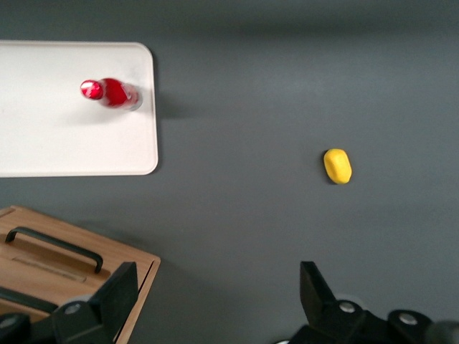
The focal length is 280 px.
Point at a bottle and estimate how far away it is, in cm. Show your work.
Pixel: (113, 93)
Edges: (107, 106), (115, 79)
Size in the image = sqrt((115 - 107)^2 + (106 - 79)^2) = 28 px
Actual size: about 4.6 cm
Distance from the camera = focal length * actual size / size in the image = 280 * 4.6 / 28 = 46.0 cm
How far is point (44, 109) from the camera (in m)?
0.56
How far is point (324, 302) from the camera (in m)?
0.10
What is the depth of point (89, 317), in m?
0.09
